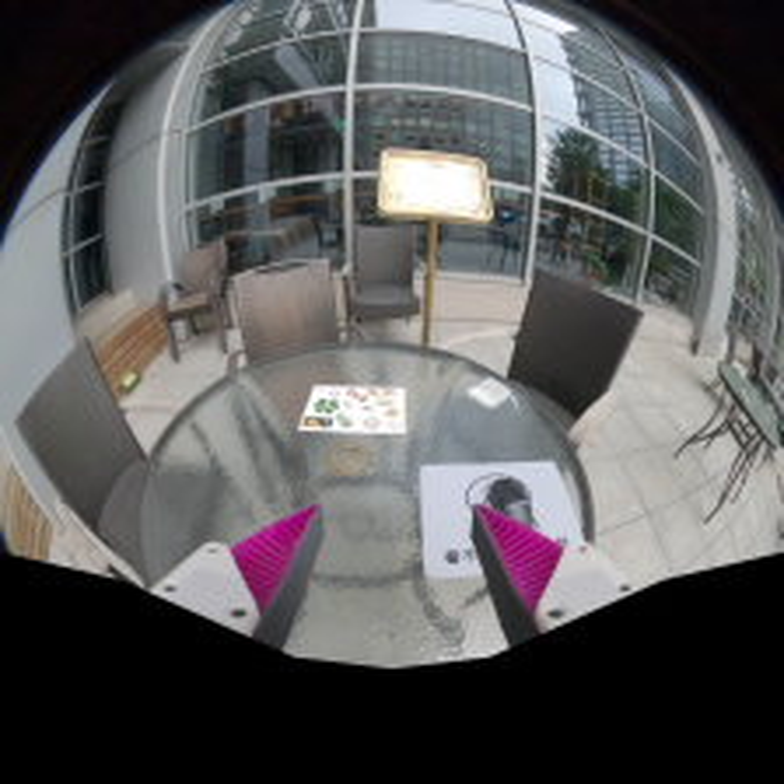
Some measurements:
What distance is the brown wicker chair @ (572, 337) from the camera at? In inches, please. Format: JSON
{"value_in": 42.7}

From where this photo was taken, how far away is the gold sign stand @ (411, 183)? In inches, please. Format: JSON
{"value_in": 37.4}

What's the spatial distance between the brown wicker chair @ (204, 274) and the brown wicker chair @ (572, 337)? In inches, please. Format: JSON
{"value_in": 117.9}

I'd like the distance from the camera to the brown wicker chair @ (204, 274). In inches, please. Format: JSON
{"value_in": 93.8}

